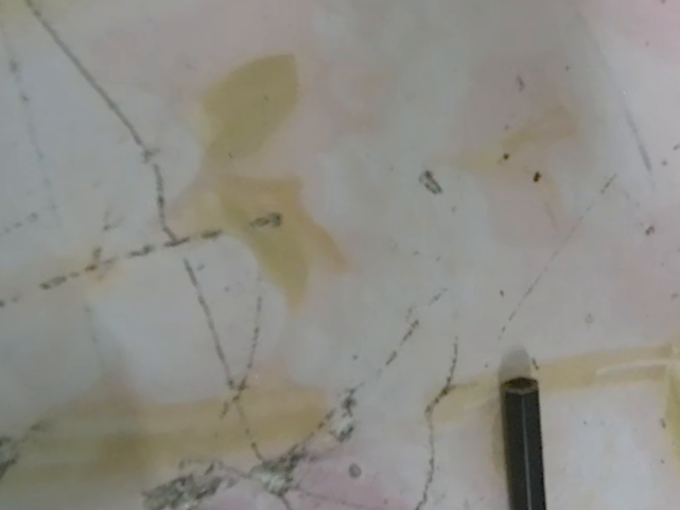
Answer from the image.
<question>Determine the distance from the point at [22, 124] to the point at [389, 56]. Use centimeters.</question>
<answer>Straight line: 5.6 centimeters.</answer>
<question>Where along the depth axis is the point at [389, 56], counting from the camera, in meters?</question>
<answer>0.123 meters.</answer>
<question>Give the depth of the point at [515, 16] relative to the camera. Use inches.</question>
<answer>It's about 5.1 inches away.</answer>
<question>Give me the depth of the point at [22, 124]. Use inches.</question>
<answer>4.3 inches, roughly.</answer>
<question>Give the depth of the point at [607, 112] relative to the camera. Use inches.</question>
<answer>5.4 inches.</answer>
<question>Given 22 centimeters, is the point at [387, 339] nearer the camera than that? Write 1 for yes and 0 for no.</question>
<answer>1</answer>
